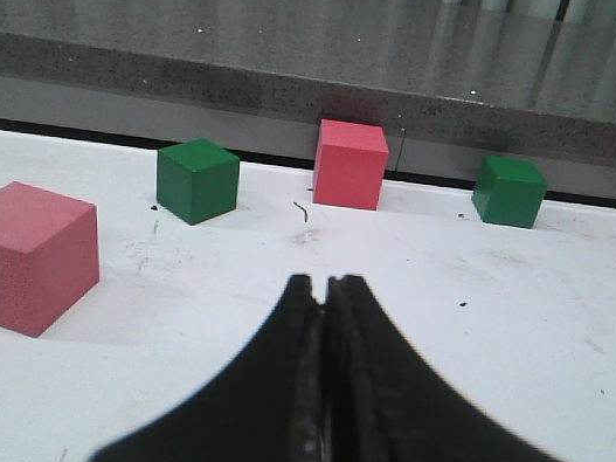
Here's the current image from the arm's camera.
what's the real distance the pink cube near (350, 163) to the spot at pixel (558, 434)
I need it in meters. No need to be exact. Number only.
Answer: 0.26
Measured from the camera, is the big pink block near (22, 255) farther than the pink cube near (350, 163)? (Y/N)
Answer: N
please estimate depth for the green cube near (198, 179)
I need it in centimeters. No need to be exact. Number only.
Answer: 44
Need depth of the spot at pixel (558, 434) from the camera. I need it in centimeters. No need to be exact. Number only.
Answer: 34
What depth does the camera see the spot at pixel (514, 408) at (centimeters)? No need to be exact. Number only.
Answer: 35
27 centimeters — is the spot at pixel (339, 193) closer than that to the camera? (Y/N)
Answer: N
